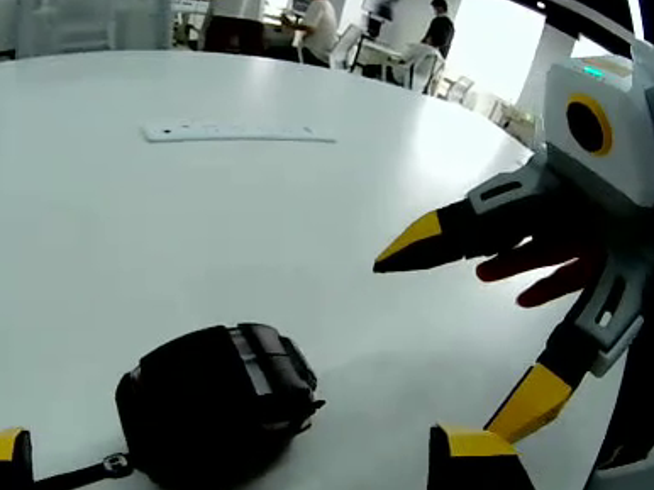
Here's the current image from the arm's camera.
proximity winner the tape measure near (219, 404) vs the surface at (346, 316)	the tape measure near (219, 404)
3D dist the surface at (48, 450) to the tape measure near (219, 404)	0.111 m
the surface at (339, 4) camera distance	4.736 m
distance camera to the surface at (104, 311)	0.194 m
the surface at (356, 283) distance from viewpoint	0.303 m
